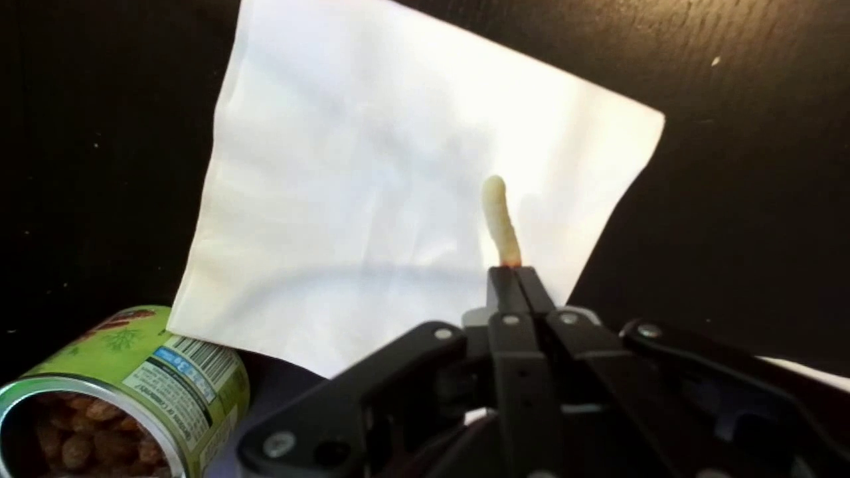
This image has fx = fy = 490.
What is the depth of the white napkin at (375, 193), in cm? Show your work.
Physical size: about 16.7 cm
Endpoints: (214, 147), (588, 255)
Size in pixels = sqrt((588 - 214)^2 + (255 - 147)^2) = 389 px
Distance = focal length * physical size / size in pixels = 490 * 16.7 / 389 = 21.0 cm
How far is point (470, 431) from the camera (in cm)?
9.1
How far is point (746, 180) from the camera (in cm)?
19.5
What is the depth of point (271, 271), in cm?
22.3
